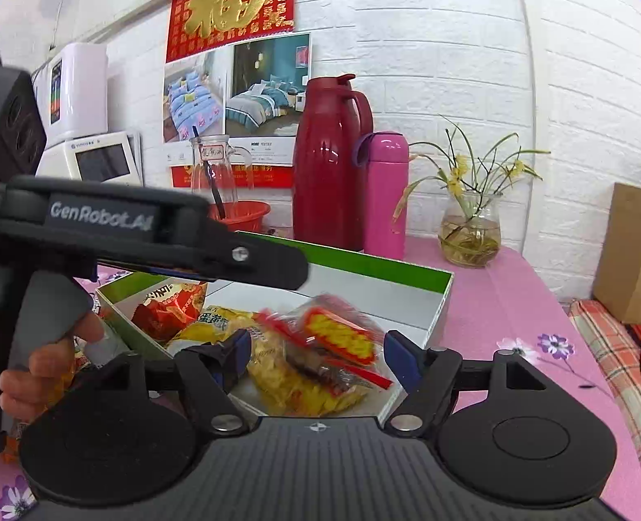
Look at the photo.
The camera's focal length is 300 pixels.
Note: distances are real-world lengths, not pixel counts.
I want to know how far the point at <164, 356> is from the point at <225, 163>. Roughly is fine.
44 centimeters.
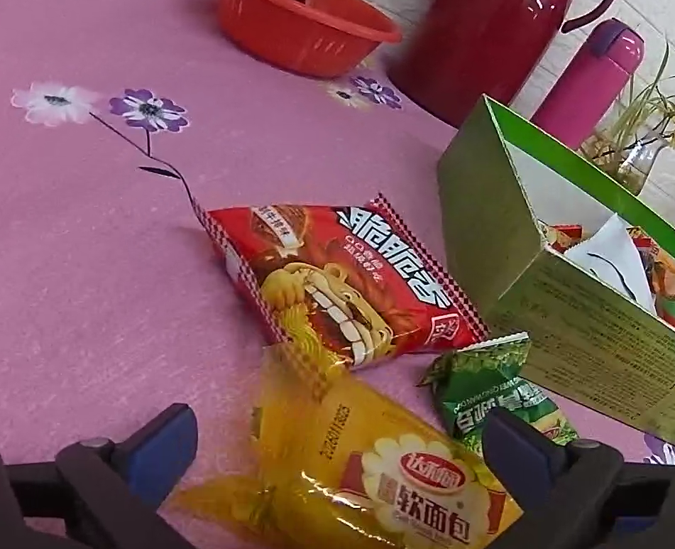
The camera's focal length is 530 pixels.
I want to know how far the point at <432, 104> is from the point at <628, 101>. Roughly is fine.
25 centimeters.
